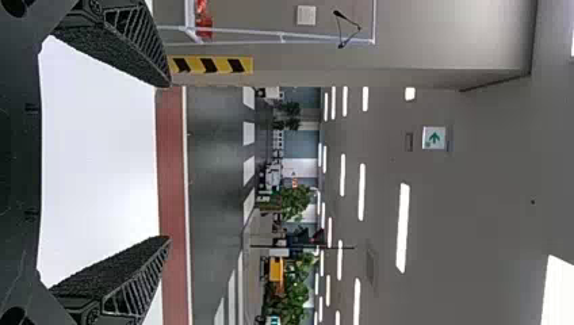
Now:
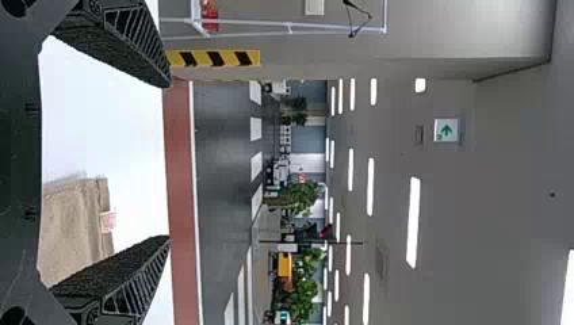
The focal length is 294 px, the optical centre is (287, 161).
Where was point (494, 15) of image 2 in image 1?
[478, 29]
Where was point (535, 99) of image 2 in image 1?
[517, 110]
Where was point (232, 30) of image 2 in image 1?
[226, 38]
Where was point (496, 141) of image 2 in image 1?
[481, 149]
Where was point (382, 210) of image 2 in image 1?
[373, 215]
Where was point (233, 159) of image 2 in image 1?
[226, 163]
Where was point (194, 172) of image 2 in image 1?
[186, 176]
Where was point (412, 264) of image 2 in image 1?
[401, 269]
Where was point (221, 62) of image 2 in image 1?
[214, 69]
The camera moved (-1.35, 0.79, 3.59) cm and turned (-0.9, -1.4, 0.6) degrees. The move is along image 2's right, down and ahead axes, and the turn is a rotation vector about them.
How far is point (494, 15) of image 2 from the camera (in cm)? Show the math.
In image 1: (478, 29)
Lens distortion: small
Corrected for the turn = (478, 29) rotated by (0.9, 1.4, -0.6) degrees = (488, 19)
Parallax in x = 488 − 494 = -6 px, too small to triangulate
Depth by eye ≈ 186.2 cm
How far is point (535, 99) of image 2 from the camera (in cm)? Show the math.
In image 1: (517, 110)
Lens distortion: small
Corrected for the turn = (517, 110) rotated by (0.9, 1.4, -0.6) degrees = (529, 102)
Parallax in x = 529 − 535 = -6 px, too small to triangulate
Depth by eye ≈ 200.1 cm
